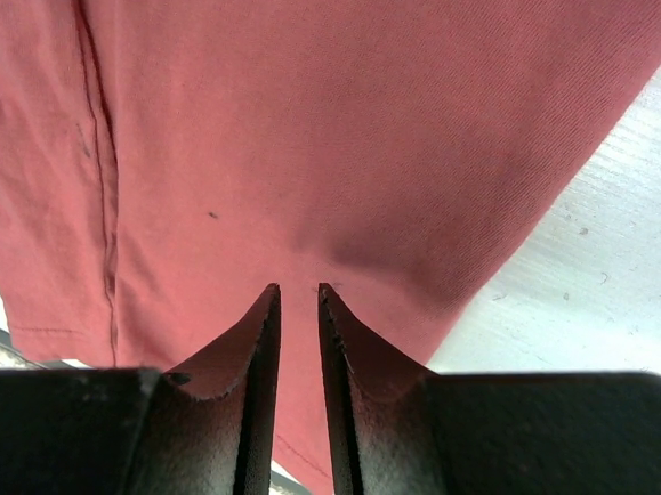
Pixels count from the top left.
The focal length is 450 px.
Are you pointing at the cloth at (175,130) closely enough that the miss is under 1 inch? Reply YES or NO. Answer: NO
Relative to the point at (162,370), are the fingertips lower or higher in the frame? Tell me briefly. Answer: In the frame, the fingertips appear higher than the point at (162,370).
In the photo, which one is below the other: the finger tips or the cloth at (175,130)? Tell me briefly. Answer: In the photo, the finger tips are below the cloth at (175,130).
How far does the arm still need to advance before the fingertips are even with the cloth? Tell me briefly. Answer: 1.6 inches from the fingertips.
